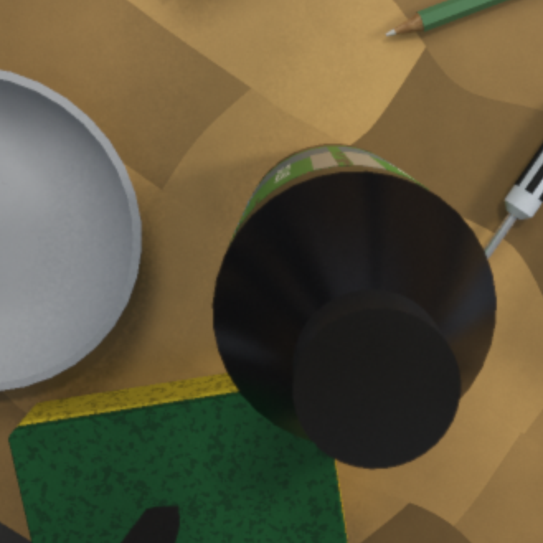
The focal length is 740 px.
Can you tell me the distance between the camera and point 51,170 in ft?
0.915

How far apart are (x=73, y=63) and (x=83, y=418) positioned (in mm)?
130

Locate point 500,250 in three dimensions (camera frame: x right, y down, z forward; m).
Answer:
(0.090, -0.008, 0.285)

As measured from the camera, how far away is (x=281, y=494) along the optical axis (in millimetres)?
280

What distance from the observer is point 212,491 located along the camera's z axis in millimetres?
280

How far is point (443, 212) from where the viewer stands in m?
0.169

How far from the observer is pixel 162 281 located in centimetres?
29.2

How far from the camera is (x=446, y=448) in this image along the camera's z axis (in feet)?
0.998

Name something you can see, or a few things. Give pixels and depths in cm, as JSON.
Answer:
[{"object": "sponge", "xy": [190, 461], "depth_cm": 27.8}, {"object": "bottle", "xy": [360, 340], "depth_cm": 13.0}]

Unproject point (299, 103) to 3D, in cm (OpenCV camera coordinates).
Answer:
(1.0, -6.3, 27.4)

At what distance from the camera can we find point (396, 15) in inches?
10.45

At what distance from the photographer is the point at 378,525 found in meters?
0.313
